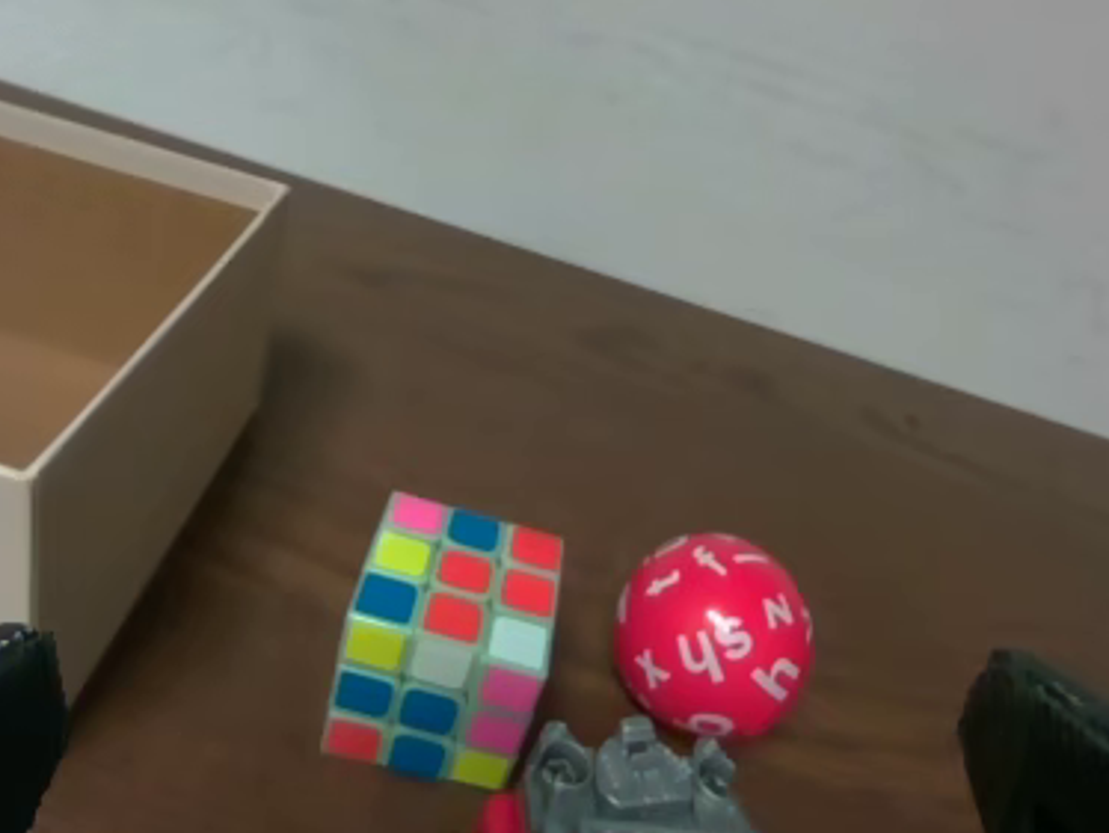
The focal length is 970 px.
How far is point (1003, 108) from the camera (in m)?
0.524
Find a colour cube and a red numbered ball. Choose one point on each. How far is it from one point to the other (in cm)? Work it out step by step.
Colour cube: at (446, 635), depth ~ 25.1 cm
Red numbered ball: at (719, 635), depth ~ 28.5 cm
Difference across the image ~ 8.0 cm
Depth difference = 28.5 - 25.1 = 3.4 cm
Total distance = sqrt(difference across the image**2 + depth difference**2) = sqrt(8.0**2 + 3.4**2) = 8.7 cm
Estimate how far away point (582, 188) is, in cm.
58.9
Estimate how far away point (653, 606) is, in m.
0.298
